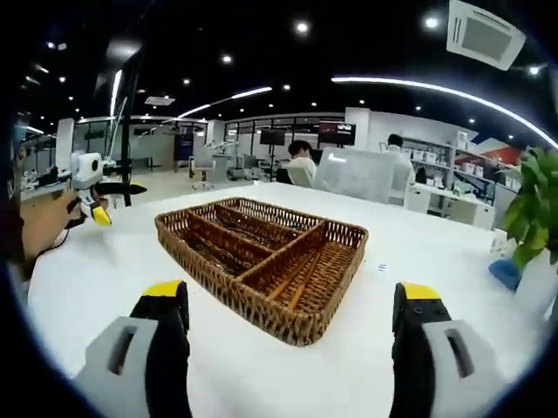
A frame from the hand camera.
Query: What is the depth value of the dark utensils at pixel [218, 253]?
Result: From the viewpoint of this photo, the dark utensils at pixel [218, 253] is 0.29 m away.
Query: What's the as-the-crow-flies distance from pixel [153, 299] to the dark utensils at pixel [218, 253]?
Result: Between pixel [153, 299] and the dark utensils at pixel [218, 253], the distance is 0.23 m.
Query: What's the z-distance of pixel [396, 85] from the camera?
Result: The range from the camera to pixel [396, 85] is 2.94 m.
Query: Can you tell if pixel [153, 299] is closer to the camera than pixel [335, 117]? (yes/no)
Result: yes
